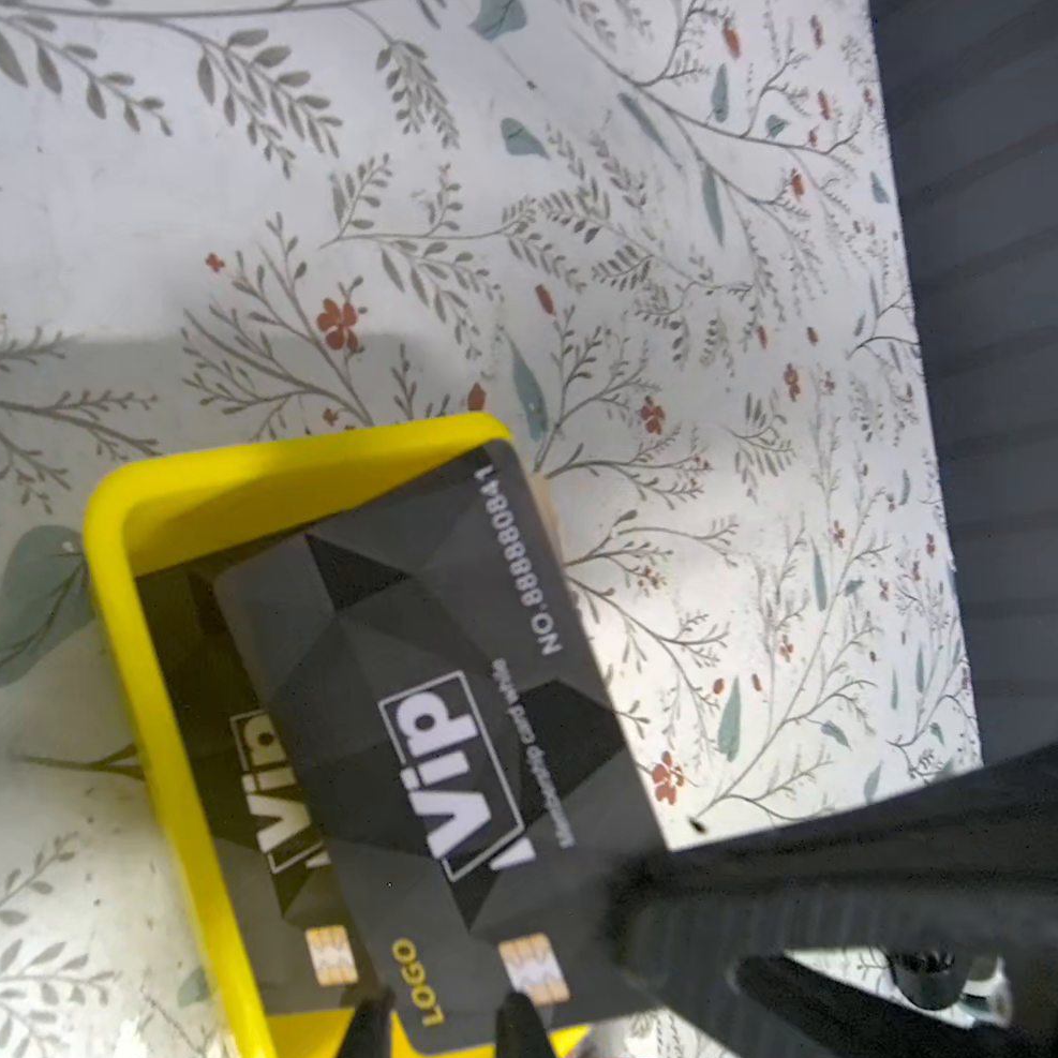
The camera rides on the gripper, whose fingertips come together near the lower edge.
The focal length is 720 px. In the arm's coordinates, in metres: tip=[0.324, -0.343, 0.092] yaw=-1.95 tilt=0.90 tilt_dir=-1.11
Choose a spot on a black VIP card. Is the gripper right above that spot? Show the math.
Black VIP card: pixel (415, 696)
Where the gripper would land: (230, 947)
Offset right in the picture ≈ 0.005 m
Offset up in the picture ≈ 0.043 m
Picture right, in the arm's axes = (cos(yaw), sin(yaw)) = (cos(-1.95), sin(-1.95)) = (-0.370, -0.929)
Picture up, in the arm's axes = (-sin(yaw), cos(yaw)) = (0.929, -0.370)
Move = offset right × picture right + offset up × picture up = 0.005 × (-0.370, -0.929) + 0.043 × (0.929, -0.370) = (0.038, -0.021) m
New position = tip + move = (0.324, -0.343) + (0.038, -0.021) = (0.362, -0.364) m
Distance to move = √(0.038² + (-0.021)²) = 0.043 m
Lined up (within 0.02 m)? 0.043 ≥ 0.02, so no
